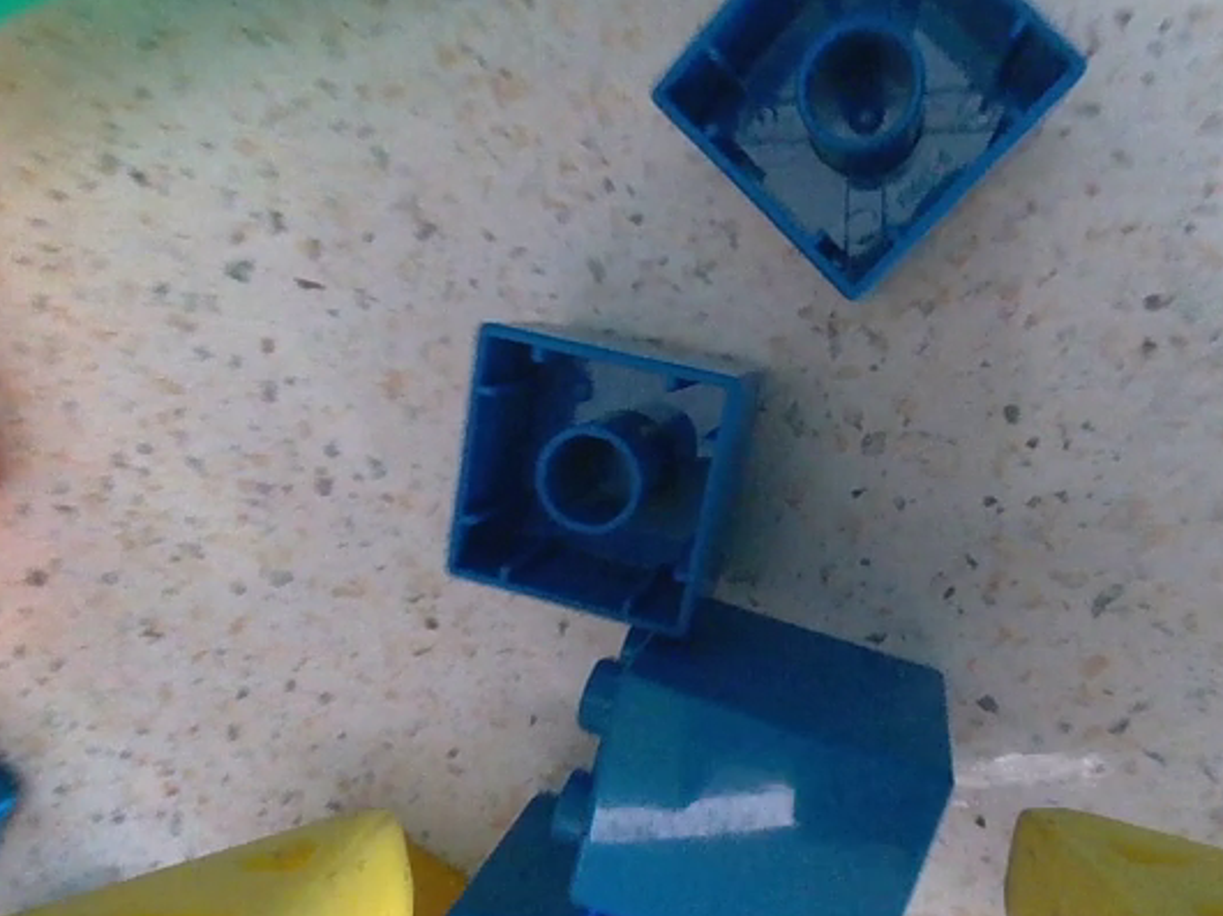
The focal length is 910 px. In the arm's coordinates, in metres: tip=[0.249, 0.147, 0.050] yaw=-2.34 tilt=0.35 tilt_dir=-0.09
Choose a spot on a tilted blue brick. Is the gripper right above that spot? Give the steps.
Tilted blue brick: at (758, 813)
Going straight down, the gripper lands at: (726, 808)
Error right in the image: about 0.004 m
Error up in the image: about 0.001 m
Image right, in the arm's axes = (cos(yaw), sin(yaw)) = (cos(-2.34), sin(-2.34)) = (-0.696, -0.718)
Image up, in the arm's axes = (-sin(yaw), cos(yaw)) = (0.718, -0.696)
Move = error right * image right + error up * image up = 0.004 * (-0.696, -0.718) + 0.001 * (0.718, -0.696) = (-0.002, -0.004) m
Goal = tip + move = (0.249, 0.147) + (-0.002, -0.004) = (0.247, 0.143) m
Distance to move = sqrt((-0.002)^2 + (-0.004)^2) = 0.004 m
Lined up (within 0.02 m)? 0.004 < 0.02, so yes
